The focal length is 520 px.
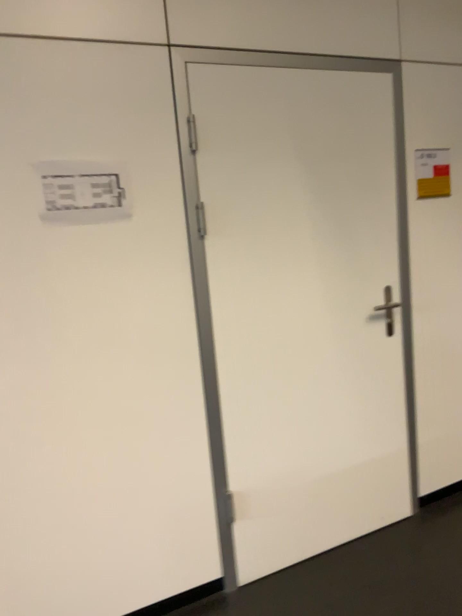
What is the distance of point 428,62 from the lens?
7.60 feet

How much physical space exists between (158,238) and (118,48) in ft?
2.09

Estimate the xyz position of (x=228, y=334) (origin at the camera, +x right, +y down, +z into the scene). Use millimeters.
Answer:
(-13, 109, 2006)

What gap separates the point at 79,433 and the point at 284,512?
96cm

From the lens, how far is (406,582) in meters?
2.06

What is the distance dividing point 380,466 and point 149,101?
1.87m

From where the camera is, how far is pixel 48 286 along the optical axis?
170cm

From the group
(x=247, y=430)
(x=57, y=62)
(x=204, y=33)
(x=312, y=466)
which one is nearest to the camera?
(x=57, y=62)

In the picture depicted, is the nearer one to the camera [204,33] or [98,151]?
[98,151]

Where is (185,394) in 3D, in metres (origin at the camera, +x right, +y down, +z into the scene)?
(-0.18, 0.33, 1.95)

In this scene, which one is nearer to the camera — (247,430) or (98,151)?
(98,151)

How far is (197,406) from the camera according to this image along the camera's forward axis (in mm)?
1976

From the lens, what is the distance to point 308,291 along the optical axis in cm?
215

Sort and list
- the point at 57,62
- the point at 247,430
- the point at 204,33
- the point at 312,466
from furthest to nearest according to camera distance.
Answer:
1. the point at 312,466
2. the point at 247,430
3. the point at 204,33
4. the point at 57,62

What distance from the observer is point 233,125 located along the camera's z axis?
192 centimetres

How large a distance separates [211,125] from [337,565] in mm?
1863

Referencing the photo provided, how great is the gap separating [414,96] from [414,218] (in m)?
0.54

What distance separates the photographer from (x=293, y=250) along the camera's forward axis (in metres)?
2.10

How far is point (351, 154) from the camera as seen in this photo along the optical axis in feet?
7.15

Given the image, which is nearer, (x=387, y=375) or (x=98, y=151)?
(x=98, y=151)

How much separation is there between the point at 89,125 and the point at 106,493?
1271 millimetres

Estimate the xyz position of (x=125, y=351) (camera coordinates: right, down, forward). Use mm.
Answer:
(-377, 159, 1832)

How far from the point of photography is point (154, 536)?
195cm
